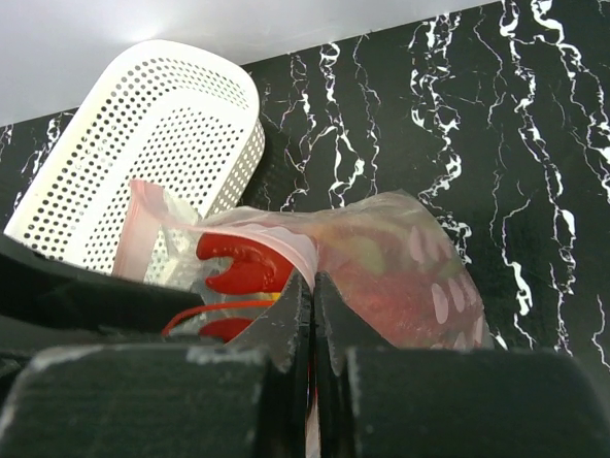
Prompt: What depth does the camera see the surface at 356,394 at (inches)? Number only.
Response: 1.3

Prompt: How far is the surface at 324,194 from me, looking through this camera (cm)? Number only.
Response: 48.1

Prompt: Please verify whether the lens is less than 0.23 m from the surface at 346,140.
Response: no

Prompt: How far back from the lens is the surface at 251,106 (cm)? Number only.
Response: 43.7

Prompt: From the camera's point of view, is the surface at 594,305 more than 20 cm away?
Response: yes

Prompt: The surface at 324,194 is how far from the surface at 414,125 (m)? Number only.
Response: 0.134

